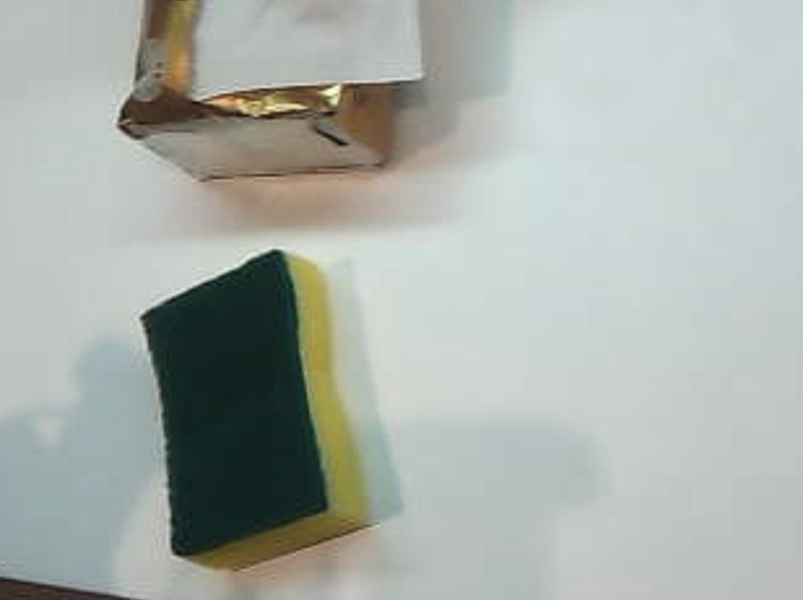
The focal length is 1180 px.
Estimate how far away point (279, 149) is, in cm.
45.6
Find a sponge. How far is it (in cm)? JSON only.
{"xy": [266, 409], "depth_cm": 42.9}
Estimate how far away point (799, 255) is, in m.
0.359
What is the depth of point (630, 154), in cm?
39.8
